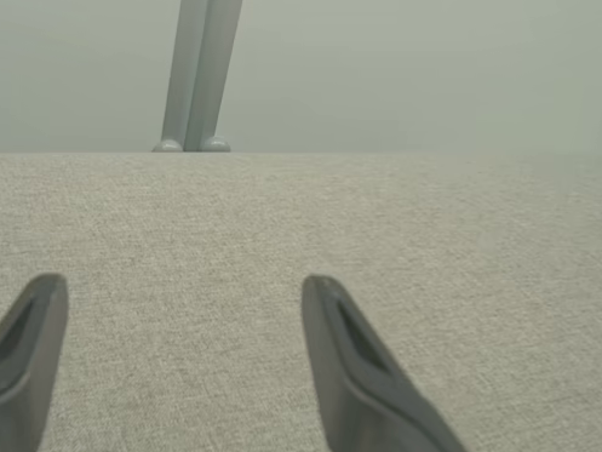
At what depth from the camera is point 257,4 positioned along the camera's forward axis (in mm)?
674

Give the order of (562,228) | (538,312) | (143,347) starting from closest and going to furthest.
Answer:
(143,347) < (538,312) < (562,228)

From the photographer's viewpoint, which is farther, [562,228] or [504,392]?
[562,228]

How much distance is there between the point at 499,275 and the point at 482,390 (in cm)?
9.6

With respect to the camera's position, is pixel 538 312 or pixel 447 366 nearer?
pixel 447 366

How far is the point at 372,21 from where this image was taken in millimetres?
757

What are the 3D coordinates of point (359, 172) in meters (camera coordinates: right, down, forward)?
(0.038, -0.036, 0.423)

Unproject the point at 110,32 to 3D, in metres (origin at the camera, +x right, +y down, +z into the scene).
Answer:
(-0.195, -0.204, 0.600)

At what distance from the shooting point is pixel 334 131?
2.697 ft

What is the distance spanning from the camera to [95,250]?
9.87 inches

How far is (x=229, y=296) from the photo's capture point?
247mm

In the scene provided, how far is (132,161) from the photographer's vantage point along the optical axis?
0.364 metres

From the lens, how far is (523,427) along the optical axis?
23.1 centimetres

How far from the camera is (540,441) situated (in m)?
0.227

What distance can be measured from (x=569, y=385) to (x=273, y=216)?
15.2 centimetres

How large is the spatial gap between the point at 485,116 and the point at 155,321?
2.632ft

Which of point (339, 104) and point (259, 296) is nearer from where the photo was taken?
point (259, 296)

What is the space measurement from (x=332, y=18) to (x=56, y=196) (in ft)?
1.711

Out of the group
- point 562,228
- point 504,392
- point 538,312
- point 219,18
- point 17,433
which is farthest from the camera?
point 219,18

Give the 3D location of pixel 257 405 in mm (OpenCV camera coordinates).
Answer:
(-14, 61, 200)

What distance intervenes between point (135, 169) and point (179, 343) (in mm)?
165

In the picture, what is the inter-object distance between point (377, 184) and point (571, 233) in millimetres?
118

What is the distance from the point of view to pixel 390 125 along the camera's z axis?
85.9cm
